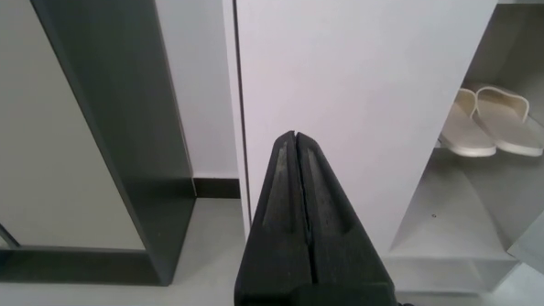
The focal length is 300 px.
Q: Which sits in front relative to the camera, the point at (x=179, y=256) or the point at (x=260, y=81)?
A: The point at (x=260, y=81)
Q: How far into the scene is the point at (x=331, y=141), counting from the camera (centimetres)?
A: 36.9 centimetres
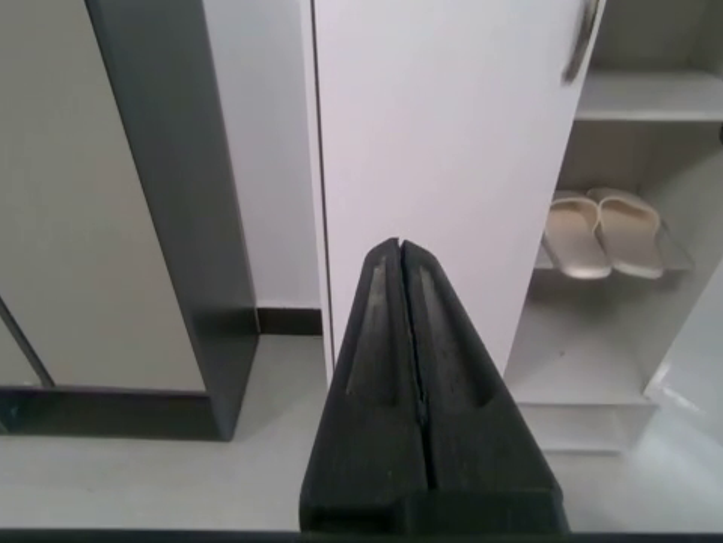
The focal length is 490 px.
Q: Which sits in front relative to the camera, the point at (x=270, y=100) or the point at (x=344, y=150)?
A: The point at (x=344, y=150)
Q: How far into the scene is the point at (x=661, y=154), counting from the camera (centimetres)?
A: 70.1 centimetres
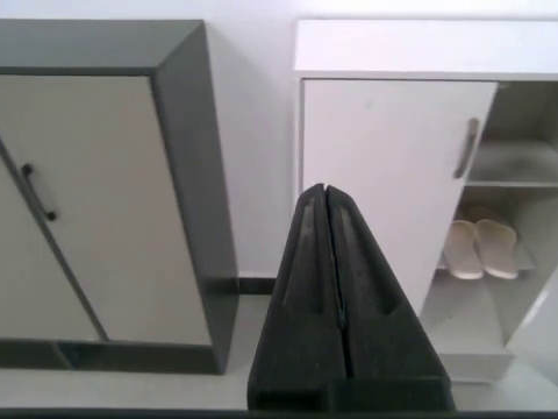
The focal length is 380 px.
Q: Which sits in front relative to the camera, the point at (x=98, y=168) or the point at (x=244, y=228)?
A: The point at (x=98, y=168)
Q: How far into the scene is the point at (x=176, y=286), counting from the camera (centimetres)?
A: 71.1 centimetres
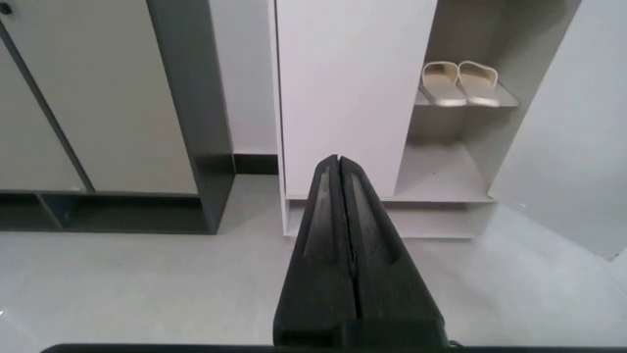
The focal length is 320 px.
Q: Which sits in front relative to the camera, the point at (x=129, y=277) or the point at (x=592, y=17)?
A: The point at (x=592, y=17)
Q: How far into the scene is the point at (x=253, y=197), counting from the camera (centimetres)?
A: 89.6 centimetres
